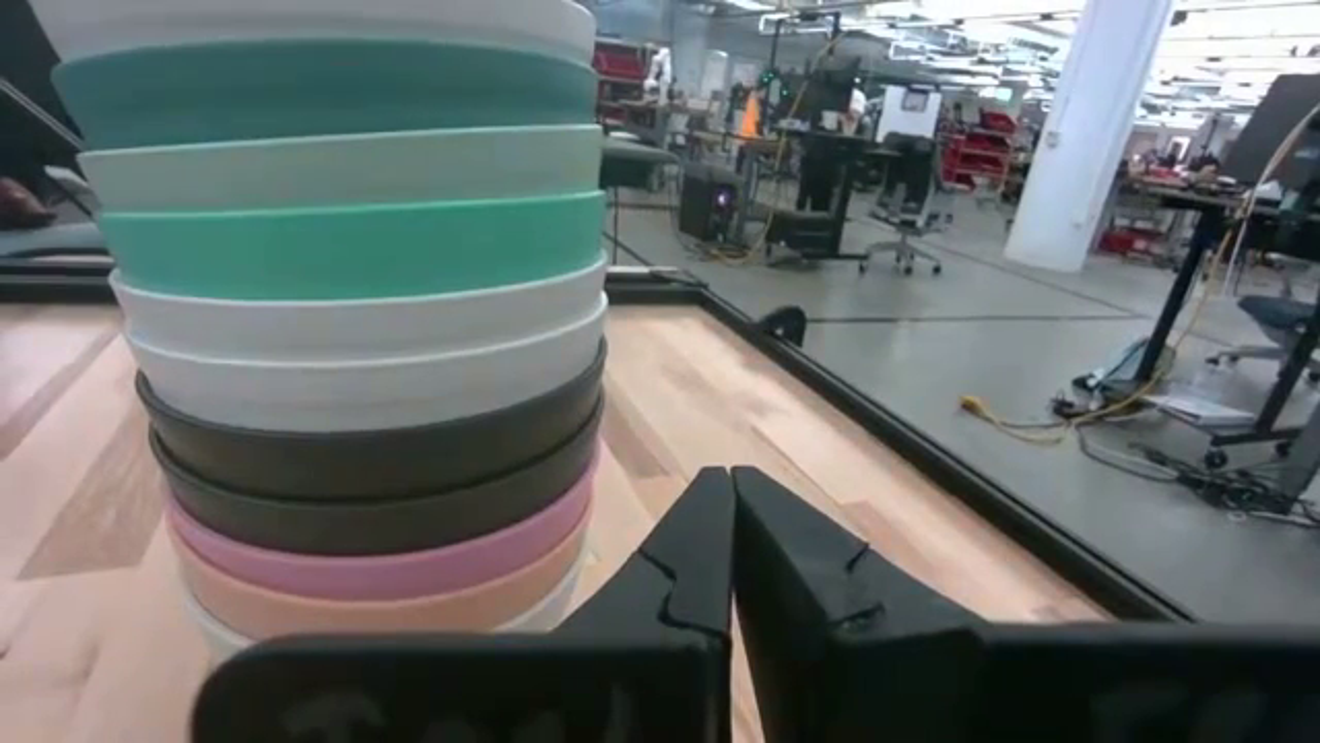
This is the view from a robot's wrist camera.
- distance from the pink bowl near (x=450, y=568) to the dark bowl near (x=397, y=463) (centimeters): 4.2
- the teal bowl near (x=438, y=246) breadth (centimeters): 2.2
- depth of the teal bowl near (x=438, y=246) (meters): 0.168
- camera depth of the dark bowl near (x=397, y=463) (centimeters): 18.5
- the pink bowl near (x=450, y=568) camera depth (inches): 8.1
